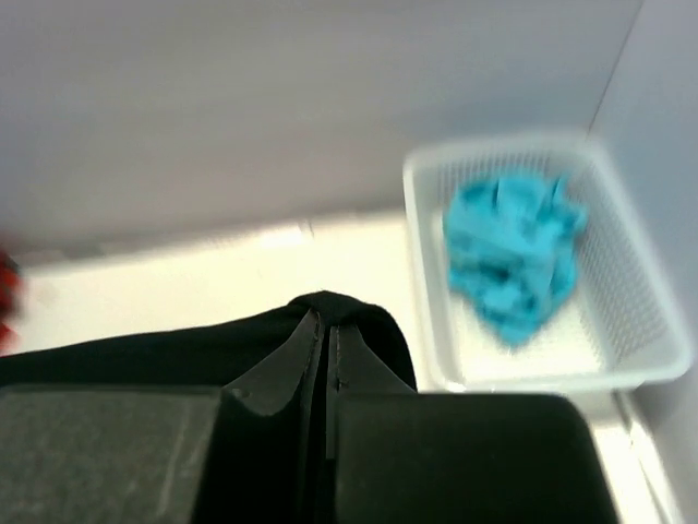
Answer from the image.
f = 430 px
Q: Does the turquoise t-shirt seen at (513, 257) span more than 10 cm in width? Write 1 for yes and 0 for no.
A: 1
Q: As the camera sees it, how much left or right, up or down, and forward or back does the turquoise t-shirt seen at (513, 257) need to travel to get to the white lattice basket seen at (425, 317)? Report lengths in centimetres.
A: 11.1 cm left, 6.8 cm down, 3.5 cm back.
